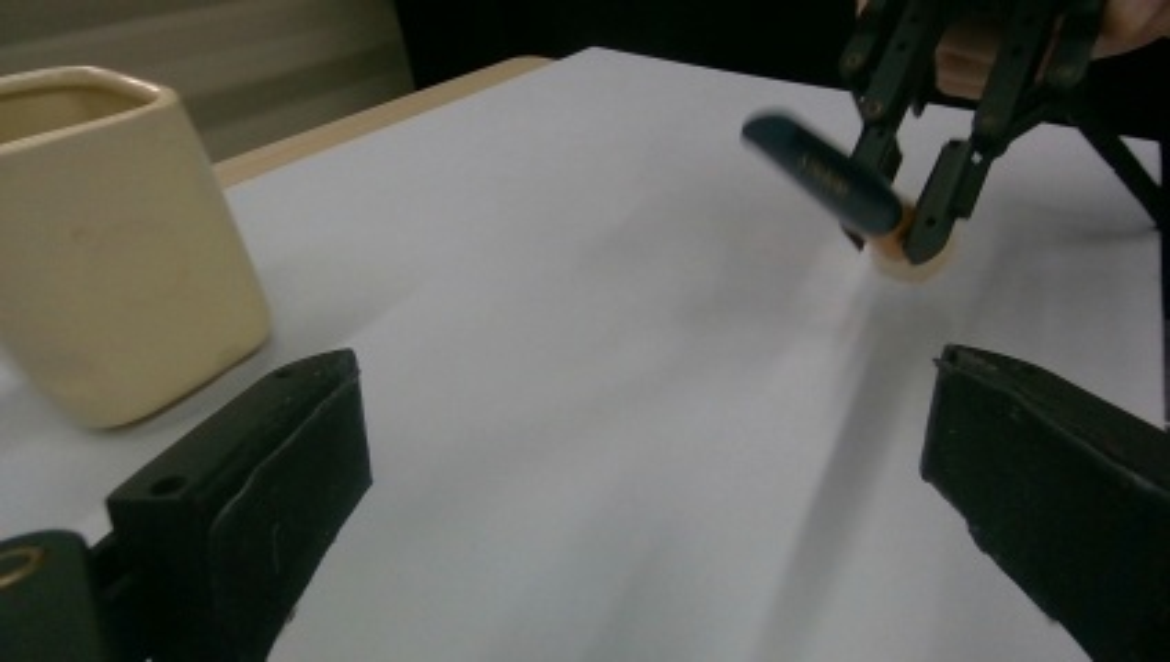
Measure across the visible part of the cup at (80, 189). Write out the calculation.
Physical size ≈ 13.3 cm
Endpoints: (33, 73), (168, 403)
Size in pixels = √((168 - 33)² + (403 - 73)²) = 357 px
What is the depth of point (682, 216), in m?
0.36
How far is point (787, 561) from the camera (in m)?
0.19
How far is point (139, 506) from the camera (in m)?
0.06
